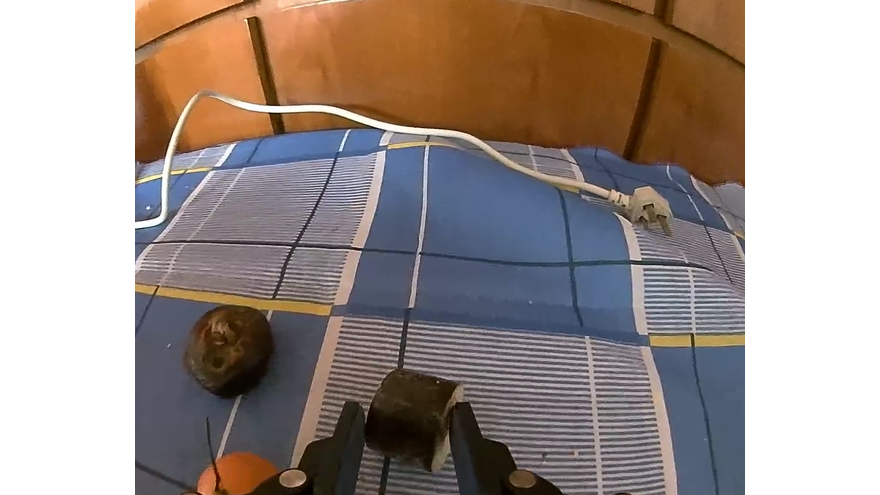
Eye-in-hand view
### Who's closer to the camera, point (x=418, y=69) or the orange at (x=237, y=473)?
The orange at (x=237, y=473)

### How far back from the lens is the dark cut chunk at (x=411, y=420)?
4.1in

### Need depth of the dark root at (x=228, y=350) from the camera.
5.2in

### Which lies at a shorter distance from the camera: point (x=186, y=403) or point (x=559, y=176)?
Point (x=186, y=403)

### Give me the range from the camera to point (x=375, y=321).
6.8in

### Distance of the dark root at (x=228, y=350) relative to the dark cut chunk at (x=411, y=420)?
3.6in

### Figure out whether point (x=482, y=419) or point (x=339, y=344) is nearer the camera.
Point (x=482, y=419)

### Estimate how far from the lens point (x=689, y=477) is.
4.4in

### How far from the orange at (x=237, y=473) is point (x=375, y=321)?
4.0in

